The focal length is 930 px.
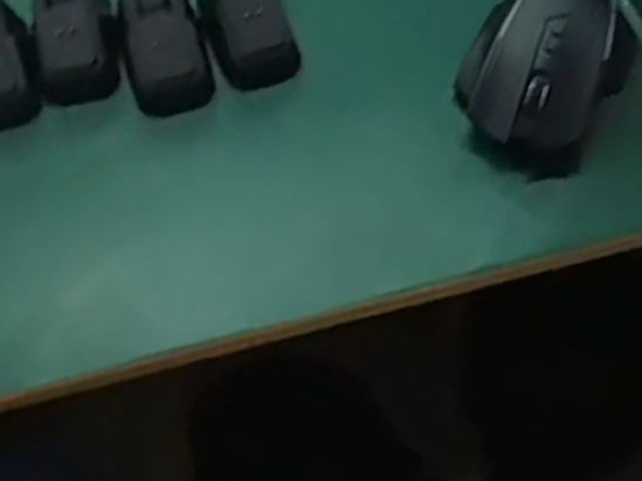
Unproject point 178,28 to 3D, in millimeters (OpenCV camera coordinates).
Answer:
(-74, -110, 476)

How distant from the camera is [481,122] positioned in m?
0.470

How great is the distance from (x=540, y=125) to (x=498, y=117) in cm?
2.0

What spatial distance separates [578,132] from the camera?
45.4 centimetres

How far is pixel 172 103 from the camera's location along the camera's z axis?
0.475 meters

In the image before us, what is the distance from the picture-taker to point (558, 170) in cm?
46.2

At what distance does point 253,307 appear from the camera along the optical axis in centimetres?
62.2

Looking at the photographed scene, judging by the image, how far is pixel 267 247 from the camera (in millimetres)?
602

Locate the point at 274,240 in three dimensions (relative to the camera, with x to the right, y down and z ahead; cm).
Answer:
(-3.0, 0.0, 60.4)

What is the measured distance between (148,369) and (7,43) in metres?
0.186

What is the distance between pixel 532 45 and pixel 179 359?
0.231 metres

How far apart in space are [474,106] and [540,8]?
58 millimetres

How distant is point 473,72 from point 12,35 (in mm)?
240

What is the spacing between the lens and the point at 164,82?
465mm

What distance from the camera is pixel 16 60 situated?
47.2 centimetres

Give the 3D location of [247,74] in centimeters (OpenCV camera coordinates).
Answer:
(-3.9, -8.8, 49.3)

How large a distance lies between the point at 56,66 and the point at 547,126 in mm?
249

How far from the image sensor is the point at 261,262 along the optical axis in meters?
0.607

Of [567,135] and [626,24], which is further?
[626,24]
